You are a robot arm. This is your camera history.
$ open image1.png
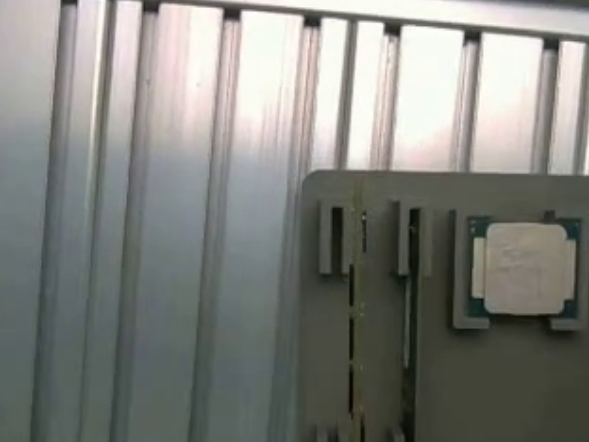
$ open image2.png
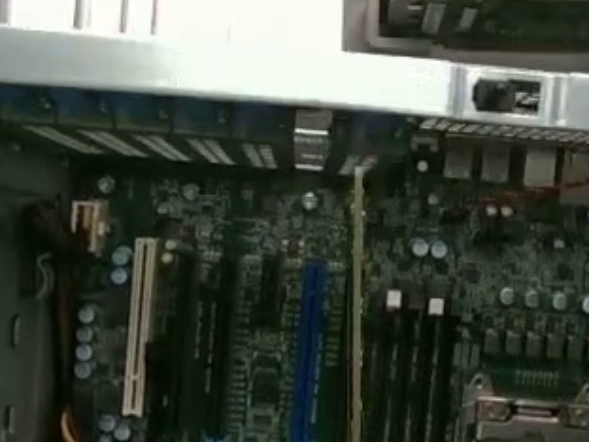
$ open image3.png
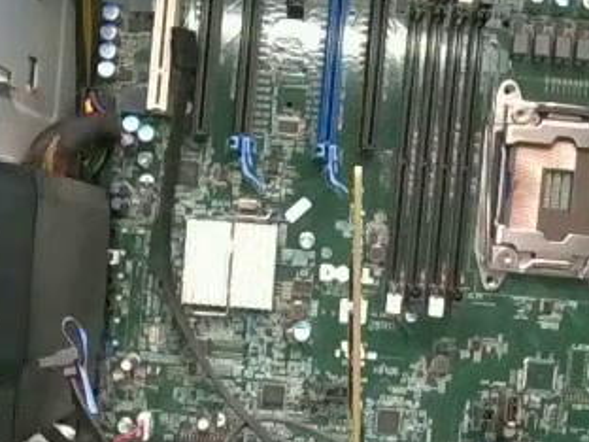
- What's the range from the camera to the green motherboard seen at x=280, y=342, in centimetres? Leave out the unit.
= 36.9
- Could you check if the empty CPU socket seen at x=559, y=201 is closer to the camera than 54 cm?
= yes
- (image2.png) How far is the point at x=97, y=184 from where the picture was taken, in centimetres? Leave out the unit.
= 37.4
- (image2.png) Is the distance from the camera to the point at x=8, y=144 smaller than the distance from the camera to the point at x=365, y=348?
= yes
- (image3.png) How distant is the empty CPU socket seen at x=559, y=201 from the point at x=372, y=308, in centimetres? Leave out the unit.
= 10.7
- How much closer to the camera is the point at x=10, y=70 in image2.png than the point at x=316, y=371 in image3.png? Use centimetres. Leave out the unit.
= 14.7
